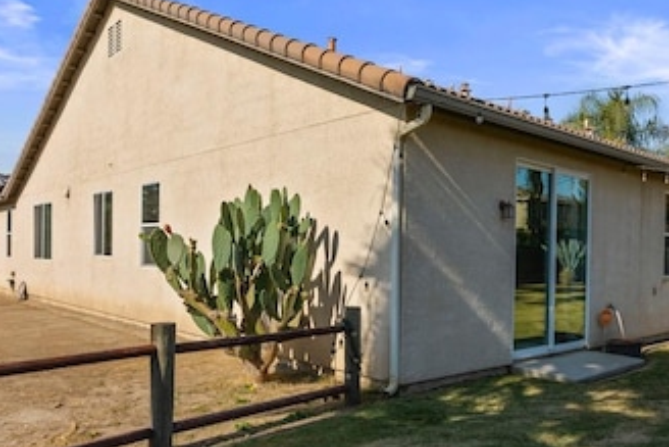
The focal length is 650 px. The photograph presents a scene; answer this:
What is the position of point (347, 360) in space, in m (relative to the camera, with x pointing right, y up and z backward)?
(0.14, -1.30, -6.09)

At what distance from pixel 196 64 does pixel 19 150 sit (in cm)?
934

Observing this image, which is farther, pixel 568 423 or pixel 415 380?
pixel 415 380

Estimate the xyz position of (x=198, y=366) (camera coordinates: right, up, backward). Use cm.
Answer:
(-171, -185, -850)

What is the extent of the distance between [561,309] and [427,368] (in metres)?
2.67

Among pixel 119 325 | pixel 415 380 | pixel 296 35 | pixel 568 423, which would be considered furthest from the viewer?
pixel 119 325

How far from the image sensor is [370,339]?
6.72 m

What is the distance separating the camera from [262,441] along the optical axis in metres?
5.13

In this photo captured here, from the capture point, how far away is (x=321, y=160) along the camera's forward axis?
24.9 ft

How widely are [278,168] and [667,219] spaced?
22.6ft

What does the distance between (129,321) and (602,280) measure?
8412 mm

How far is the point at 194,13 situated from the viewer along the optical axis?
9871 millimetres

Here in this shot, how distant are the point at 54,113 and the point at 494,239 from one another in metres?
12.6

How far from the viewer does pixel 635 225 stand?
382 inches

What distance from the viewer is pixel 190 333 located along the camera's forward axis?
10.5 meters

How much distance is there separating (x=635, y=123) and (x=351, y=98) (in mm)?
18920

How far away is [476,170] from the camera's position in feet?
23.2

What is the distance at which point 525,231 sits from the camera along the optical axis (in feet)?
25.2

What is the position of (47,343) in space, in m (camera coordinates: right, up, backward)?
(-4.33, -1.87, -10.44)

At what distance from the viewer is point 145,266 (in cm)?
1181

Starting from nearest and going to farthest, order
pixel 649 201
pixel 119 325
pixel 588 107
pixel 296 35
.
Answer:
pixel 296 35, pixel 649 201, pixel 119 325, pixel 588 107

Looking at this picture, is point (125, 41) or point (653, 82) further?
point (653, 82)

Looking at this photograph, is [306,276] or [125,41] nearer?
[306,276]
